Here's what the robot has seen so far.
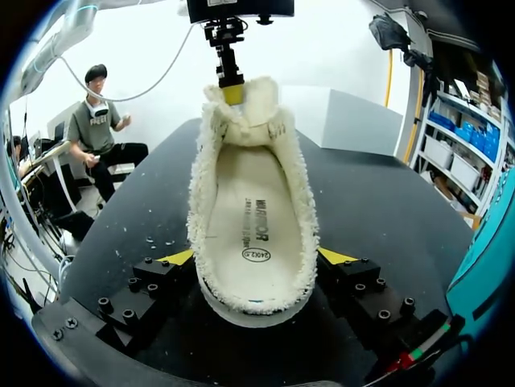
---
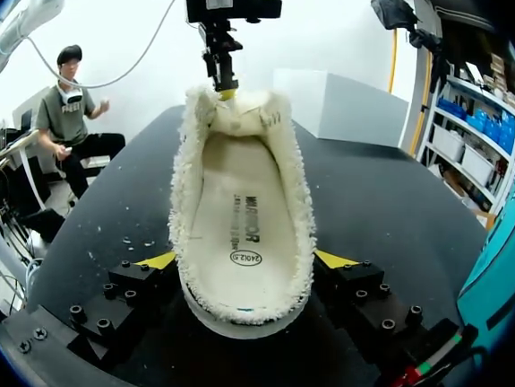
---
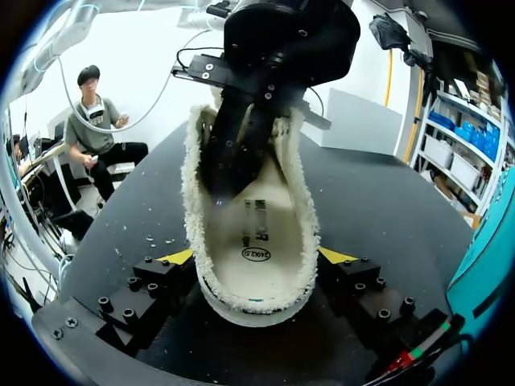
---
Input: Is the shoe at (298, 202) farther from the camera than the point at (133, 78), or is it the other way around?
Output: point at (133, 78)
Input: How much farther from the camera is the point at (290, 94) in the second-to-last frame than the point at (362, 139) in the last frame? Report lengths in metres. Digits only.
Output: 0.109
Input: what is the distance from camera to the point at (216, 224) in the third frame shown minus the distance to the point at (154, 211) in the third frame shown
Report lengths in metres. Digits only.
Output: -0.039
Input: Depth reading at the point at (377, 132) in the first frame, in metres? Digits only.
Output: 0.361
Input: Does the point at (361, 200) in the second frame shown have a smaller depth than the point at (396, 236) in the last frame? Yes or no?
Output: No.
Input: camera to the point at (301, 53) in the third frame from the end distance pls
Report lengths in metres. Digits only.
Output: 1.105
